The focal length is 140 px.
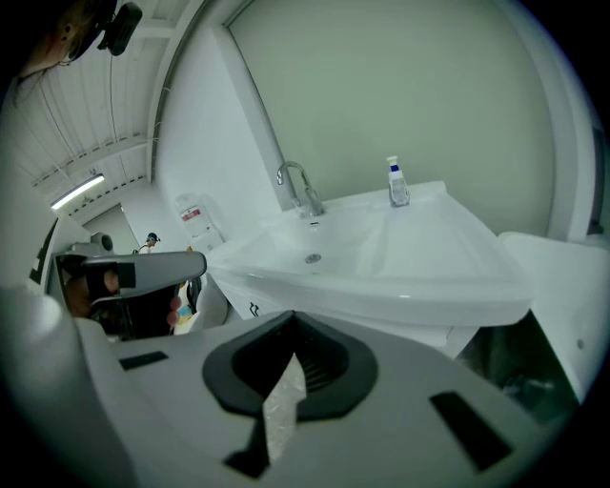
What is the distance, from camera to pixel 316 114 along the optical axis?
0.571m

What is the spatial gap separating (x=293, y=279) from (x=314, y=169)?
27.43 inches

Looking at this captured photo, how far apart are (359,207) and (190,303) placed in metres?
1.682

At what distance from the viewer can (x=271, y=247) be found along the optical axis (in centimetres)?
71.9

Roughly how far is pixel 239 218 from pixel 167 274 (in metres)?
1.107

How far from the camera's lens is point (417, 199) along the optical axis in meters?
0.394

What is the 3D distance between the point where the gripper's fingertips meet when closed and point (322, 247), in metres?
0.504

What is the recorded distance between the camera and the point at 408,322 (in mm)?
139

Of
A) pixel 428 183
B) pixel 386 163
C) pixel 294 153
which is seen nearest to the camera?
pixel 428 183

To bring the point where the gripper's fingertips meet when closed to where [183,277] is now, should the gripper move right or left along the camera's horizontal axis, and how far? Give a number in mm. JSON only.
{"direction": "left", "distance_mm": 94}

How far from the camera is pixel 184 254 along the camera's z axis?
10.5 cm

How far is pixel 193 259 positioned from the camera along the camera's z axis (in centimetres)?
11.0

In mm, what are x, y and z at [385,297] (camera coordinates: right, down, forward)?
(98, 61, 145)

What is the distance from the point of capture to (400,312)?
0.140m

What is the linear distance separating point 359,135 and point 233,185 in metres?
0.854

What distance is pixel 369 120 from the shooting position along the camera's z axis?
0.479 metres

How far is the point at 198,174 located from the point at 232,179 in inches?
23.54

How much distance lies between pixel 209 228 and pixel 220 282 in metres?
1.028

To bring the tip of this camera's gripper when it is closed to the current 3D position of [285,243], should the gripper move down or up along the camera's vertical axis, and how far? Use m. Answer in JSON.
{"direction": "up", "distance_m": 0.057}

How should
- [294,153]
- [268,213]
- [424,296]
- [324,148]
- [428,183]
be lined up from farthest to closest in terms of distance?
[268,213] > [294,153] > [324,148] > [428,183] > [424,296]

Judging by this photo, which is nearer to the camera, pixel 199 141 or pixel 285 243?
pixel 285 243

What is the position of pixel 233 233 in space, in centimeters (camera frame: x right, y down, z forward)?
(-63.5, -10.8, 129.1)

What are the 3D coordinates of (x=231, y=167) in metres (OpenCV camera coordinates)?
(-0.473, -0.531, 0.864)

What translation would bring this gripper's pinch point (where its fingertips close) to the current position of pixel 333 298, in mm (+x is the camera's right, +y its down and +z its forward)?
(54, 24, 86)

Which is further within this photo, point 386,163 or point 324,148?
point 324,148

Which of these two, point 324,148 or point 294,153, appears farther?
point 294,153

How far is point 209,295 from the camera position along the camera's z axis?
4.127ft
